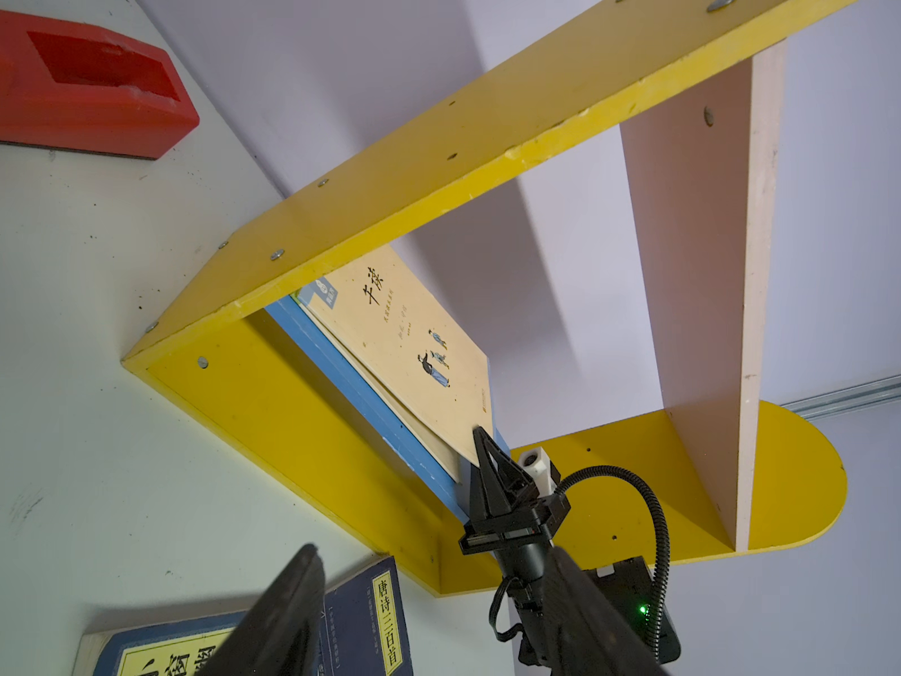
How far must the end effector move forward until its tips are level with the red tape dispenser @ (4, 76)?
192 millimeters

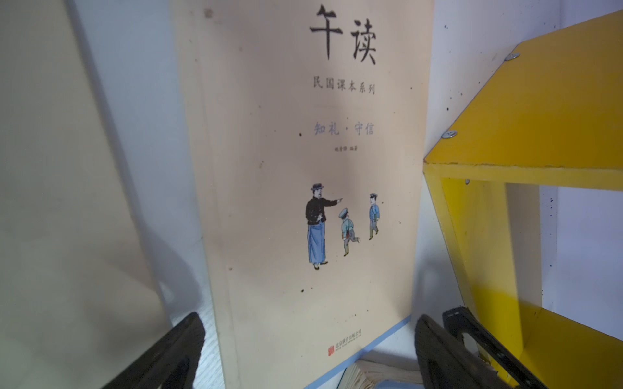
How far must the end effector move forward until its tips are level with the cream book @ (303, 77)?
64 millimeters

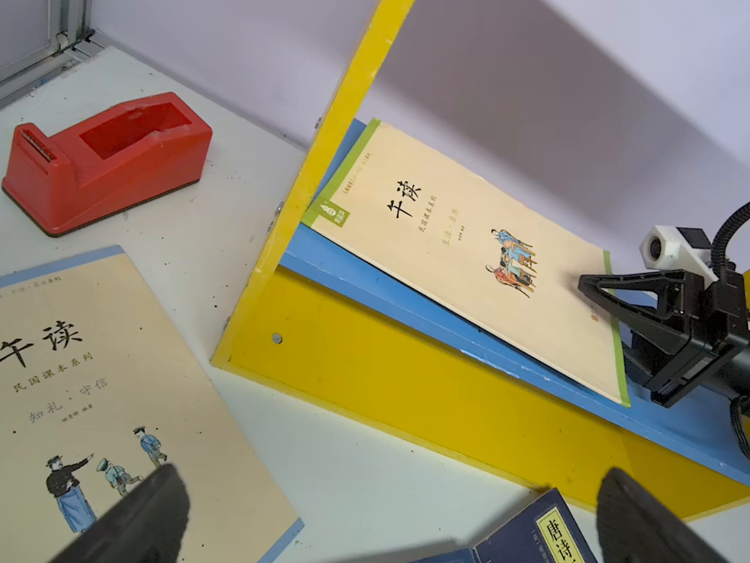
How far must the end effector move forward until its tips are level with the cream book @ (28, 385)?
144 millimeters

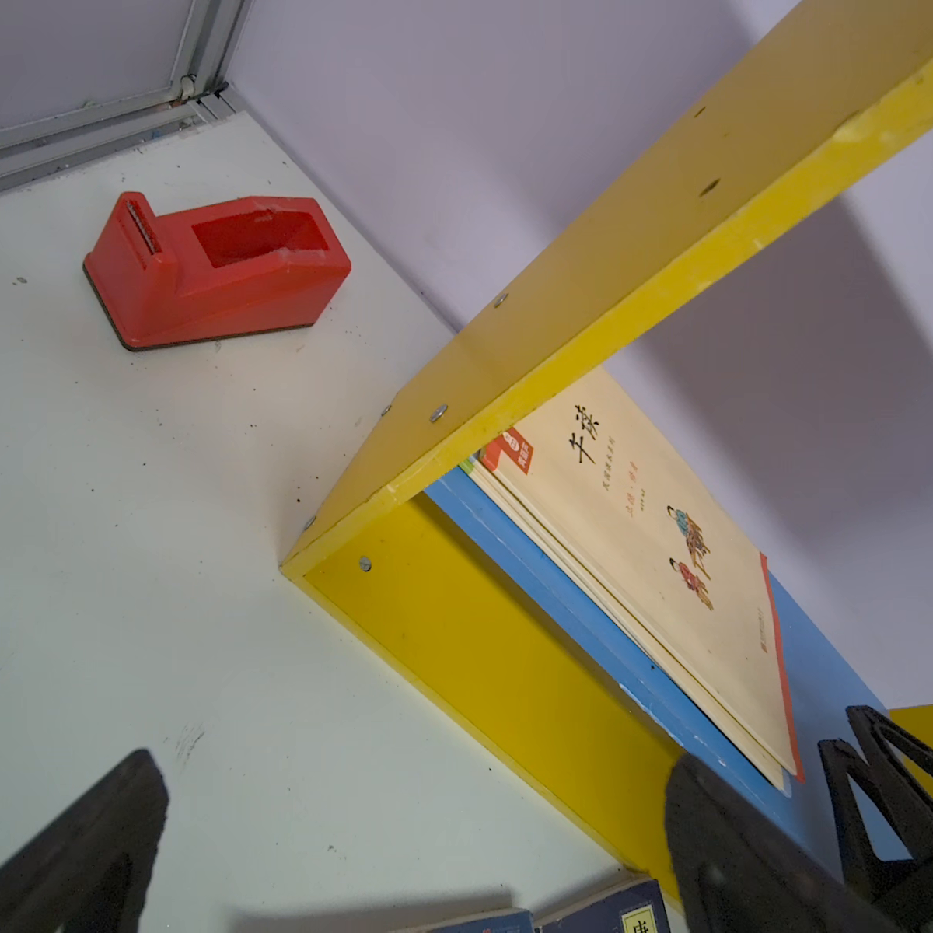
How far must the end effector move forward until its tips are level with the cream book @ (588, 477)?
196 millimeters

